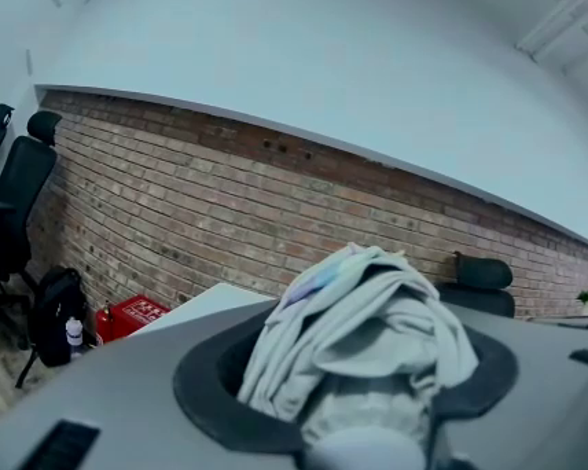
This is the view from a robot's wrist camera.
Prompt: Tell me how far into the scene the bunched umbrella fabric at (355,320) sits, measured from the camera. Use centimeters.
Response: 7.5 cm.

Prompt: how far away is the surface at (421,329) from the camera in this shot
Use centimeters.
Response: 7.1 cm.

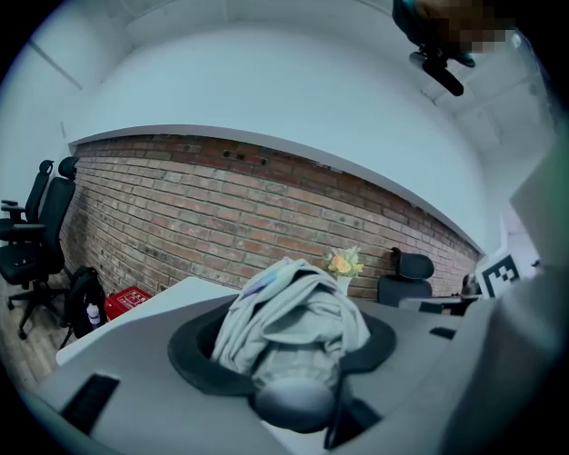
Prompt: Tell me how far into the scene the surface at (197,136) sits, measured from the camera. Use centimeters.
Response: 59.7 cm.

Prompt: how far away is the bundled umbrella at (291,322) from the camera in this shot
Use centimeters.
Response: 7.4 cm.

